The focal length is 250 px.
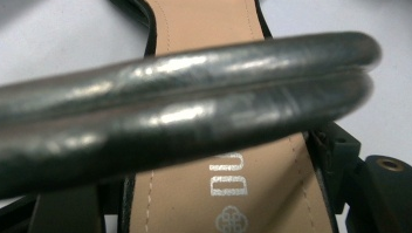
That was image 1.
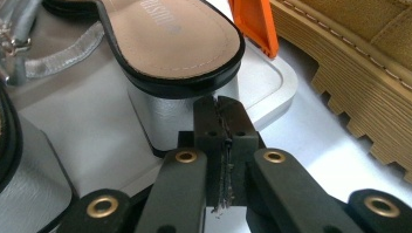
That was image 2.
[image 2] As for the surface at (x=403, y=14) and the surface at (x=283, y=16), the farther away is the surface at (x=283, y=16).
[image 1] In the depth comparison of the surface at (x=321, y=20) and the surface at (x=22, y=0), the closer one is the surface at (x=22, y=0).
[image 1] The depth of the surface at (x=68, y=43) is 126 mm.
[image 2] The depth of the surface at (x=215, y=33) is 101 mm.
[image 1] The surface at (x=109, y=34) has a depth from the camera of 132 mm.
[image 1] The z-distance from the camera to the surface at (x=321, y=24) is 158 mm.
